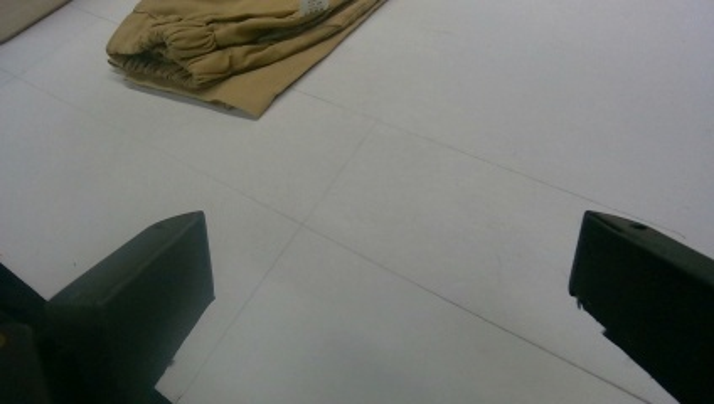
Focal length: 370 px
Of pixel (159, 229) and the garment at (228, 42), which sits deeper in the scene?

garment at (228, 42)

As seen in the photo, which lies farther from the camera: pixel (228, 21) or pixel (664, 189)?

pixel (228, 21)

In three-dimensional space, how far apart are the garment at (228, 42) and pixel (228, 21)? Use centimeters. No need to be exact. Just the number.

2

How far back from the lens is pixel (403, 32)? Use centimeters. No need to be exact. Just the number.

30

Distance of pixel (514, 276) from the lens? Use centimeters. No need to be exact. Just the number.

19

